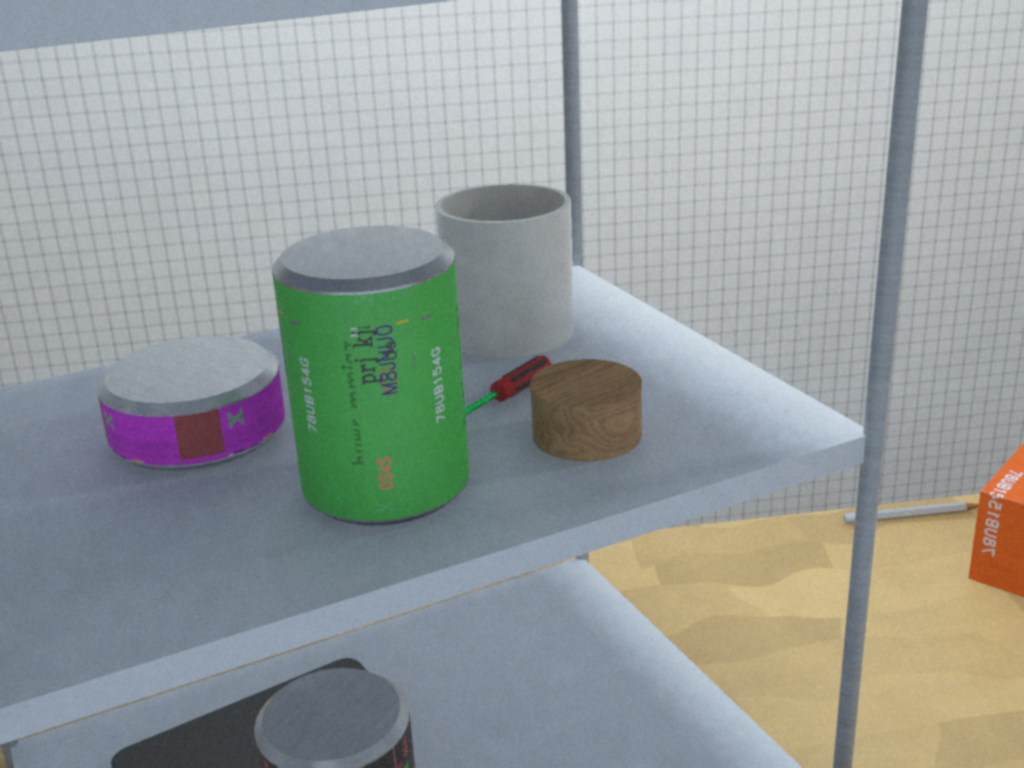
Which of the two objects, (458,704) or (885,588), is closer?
(458,704)

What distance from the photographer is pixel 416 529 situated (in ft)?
1.65

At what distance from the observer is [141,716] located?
747mm

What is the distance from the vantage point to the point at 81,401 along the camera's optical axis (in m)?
0.63

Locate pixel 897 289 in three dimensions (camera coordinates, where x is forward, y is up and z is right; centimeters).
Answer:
(52.5, 4.1, 16.8)

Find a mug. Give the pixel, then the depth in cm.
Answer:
(510,267), 63.4 cm

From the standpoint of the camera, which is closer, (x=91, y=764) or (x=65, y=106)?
(x=91, y=764)

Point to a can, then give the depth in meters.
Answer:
[374,372], 0.471 meters

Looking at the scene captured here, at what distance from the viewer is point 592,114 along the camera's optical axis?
1.06m

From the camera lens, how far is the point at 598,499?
517 millimetres

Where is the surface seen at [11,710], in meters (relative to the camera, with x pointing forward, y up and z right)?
(0.412, -0.112, -0.171)

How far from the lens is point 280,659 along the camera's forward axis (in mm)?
792

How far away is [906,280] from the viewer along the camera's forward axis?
3.821 feet

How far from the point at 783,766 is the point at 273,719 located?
0.29 m

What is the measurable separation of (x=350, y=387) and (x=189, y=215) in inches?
24.76

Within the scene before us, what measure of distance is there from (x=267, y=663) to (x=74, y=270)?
1.463 ft

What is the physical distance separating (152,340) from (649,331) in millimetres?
573

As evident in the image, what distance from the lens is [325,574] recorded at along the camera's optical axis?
1.556 feet

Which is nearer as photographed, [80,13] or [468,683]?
[80,13]
